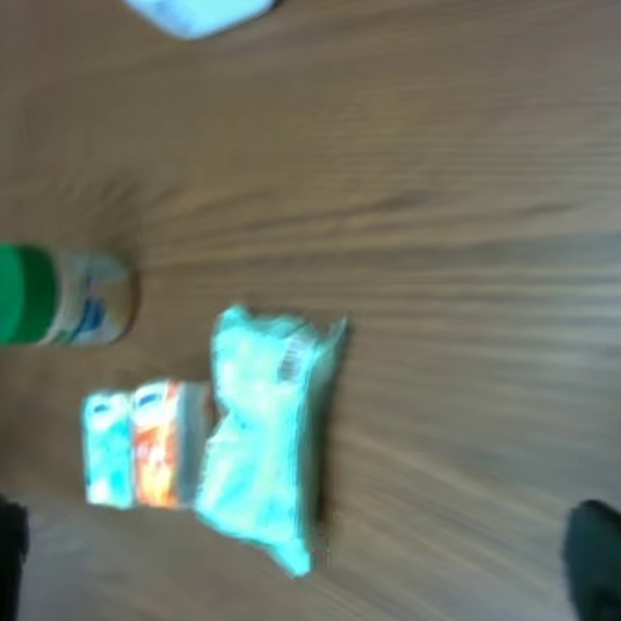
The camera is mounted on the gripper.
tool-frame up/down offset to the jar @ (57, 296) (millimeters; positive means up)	-78
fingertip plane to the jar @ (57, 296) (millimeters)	273
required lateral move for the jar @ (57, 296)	left
